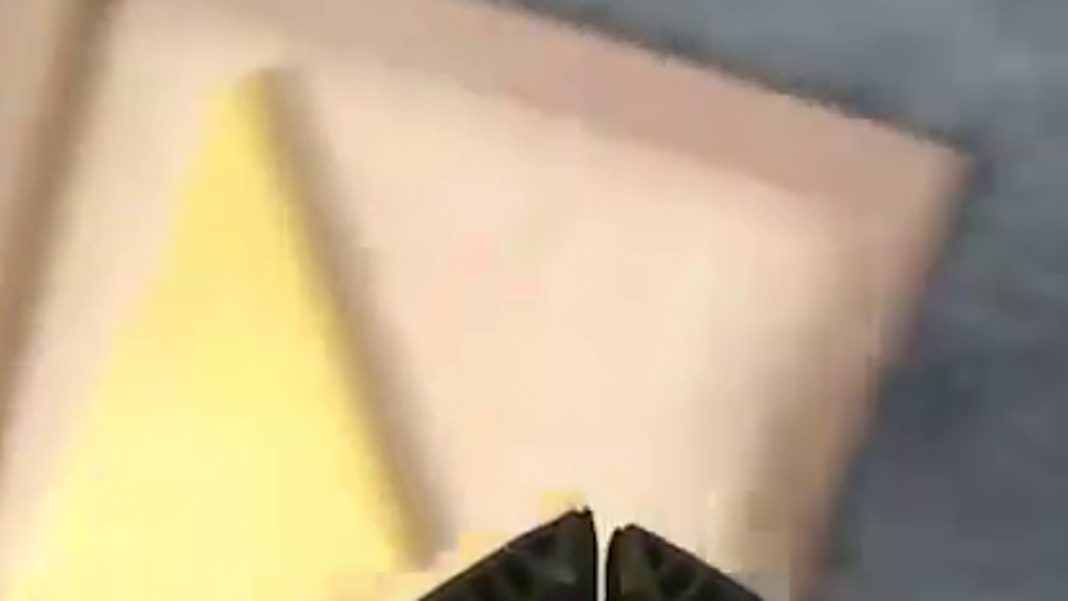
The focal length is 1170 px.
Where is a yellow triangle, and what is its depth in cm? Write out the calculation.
Location: (220, 501)
Endpoints: (89, 405), (414, 549)
Apparent size = sqrt((414 - 89)^2 + (549 - 405)^2) = 355 px
Real size ≈ 5.0 cm
Distance from the camera = focal length * real size / apparent size = 1170 * 5.0 / 355 = 16.5 cm
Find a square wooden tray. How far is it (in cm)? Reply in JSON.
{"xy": [628, 269], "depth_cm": 16.0}
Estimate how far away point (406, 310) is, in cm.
16.2
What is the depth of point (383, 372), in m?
0.16
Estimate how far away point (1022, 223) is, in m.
0.16
